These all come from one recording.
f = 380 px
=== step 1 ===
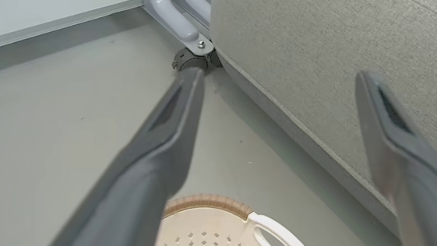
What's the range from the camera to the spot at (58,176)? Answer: 57.3 cm.
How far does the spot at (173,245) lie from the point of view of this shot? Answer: 40.8 cm.
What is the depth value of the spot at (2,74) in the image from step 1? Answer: 70.1 cm.
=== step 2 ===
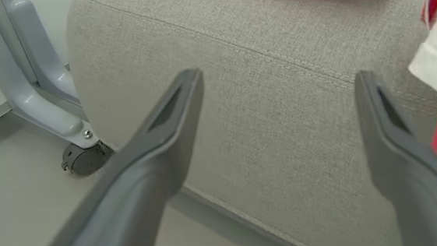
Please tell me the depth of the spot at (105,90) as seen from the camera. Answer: 47.6 cm.
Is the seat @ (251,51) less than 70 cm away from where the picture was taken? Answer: Yes.
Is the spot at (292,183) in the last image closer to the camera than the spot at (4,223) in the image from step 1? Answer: Yes.
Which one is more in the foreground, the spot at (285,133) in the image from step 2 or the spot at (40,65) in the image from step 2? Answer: The spot at (285,133) in the image from step 2.
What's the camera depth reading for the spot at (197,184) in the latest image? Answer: 47.6 cm.
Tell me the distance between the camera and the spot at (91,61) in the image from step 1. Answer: 73.2 cm.
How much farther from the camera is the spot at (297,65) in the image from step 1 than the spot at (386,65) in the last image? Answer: 15.8 cm.
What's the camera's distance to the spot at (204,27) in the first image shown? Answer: 73.8 cm.
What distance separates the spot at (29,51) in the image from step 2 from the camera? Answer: 69.9 cm.
